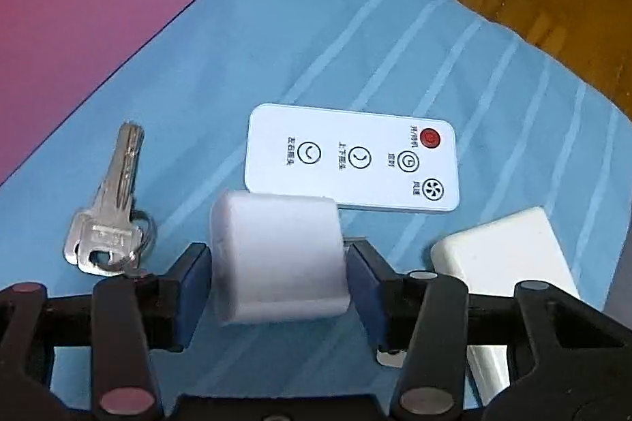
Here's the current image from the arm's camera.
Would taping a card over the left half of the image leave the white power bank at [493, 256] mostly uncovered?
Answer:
yes
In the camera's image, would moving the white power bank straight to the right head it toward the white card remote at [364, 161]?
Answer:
no
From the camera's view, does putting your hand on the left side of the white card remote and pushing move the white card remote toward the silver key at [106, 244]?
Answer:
no
